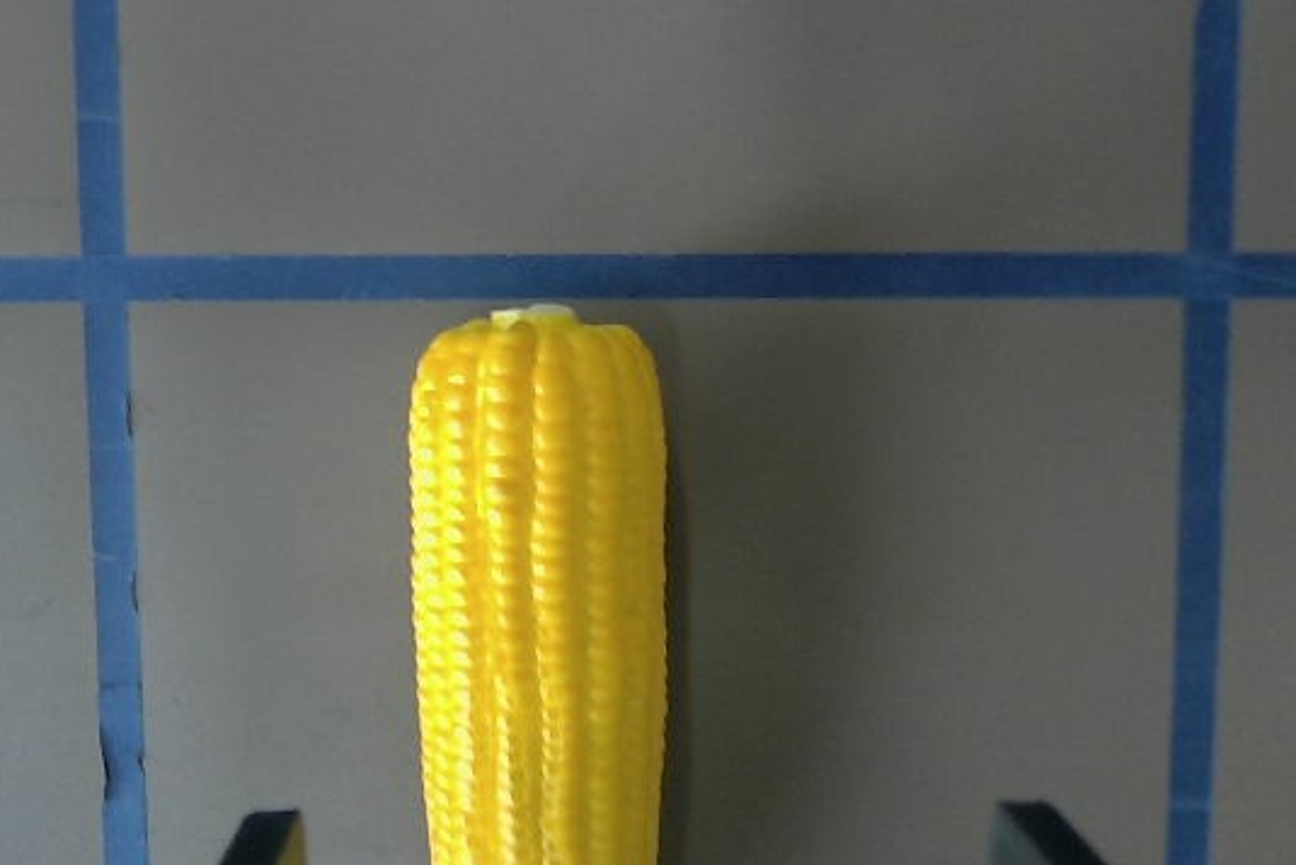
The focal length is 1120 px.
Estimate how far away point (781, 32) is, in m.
0.24
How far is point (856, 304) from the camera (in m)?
0.24
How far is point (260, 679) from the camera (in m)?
0.25
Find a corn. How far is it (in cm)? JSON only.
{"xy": [536, 420], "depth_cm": 20.1}
